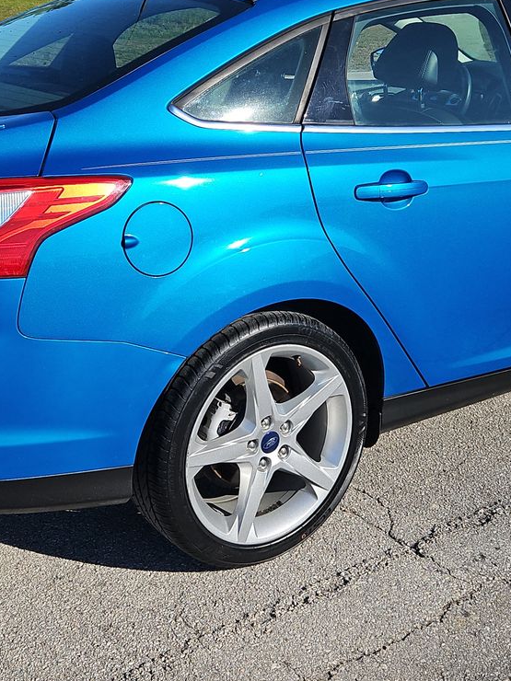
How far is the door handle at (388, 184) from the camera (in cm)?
238.8
